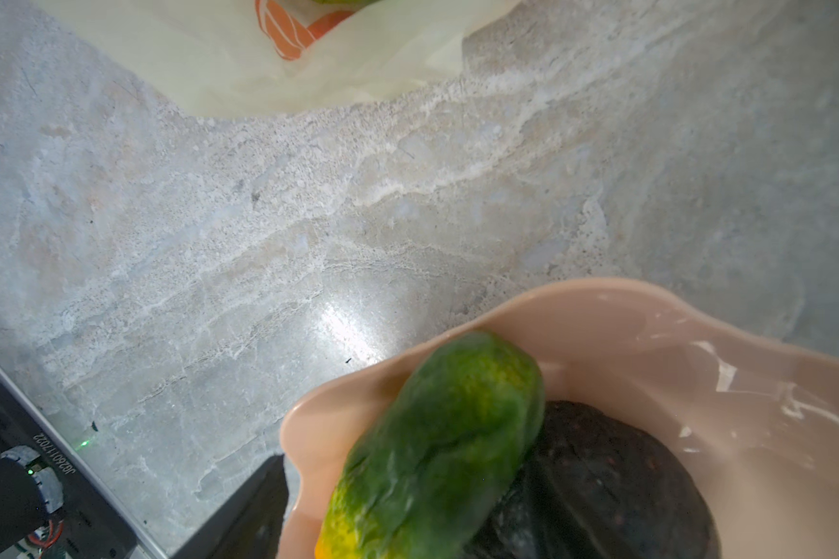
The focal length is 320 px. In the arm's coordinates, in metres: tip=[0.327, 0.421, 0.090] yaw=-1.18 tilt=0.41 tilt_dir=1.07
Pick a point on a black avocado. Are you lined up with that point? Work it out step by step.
Black avocado: at (609, 491)
Going straight down, the gripper lands at: (413, 475)
Error right in the image ≈ 0.057 m
Error up in the image ≈ -0.006 m
Image right, in the arm's axes = (cos(yaw), sin(yaw)) = (cos(-1.18), sin(-1.18)) = (0.381, -0.925)
Image up, in the arm's axes = (-sin(yaw), cos(yaw)) = (0.925, 0.381)
Move = error right · image right + error up · image up = 0.057 · (0.381, -0.925) + (-0.006) · (0.925, 0.381) = (0.016, -0.055) m
Goal = tip + move = (0.327, 0.421) + (0.016, -0.055) = (0.343, 0.366) m
Distance to move = √(0.016² + (-0.055)²) = 0.057 m
Lined up (within 0.02 m)? 0.057 ≥ 0.02, so no
